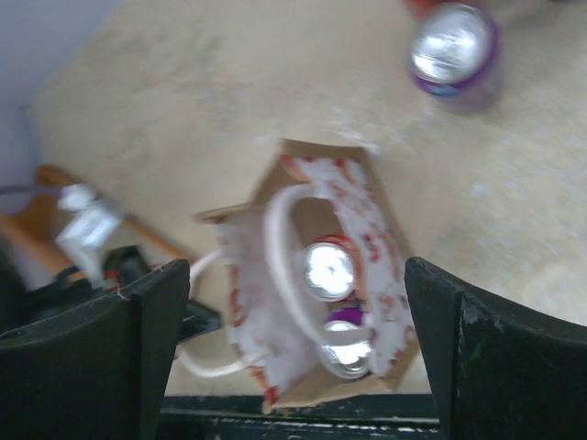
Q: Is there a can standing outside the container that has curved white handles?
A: Yes, a can is standing outside it.
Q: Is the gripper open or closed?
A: The gripper is open.
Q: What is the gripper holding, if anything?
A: Nothing, as far as can be seen
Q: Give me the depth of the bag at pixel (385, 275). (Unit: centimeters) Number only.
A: 31.6
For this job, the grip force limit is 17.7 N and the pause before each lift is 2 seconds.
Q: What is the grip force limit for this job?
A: 17.7 N
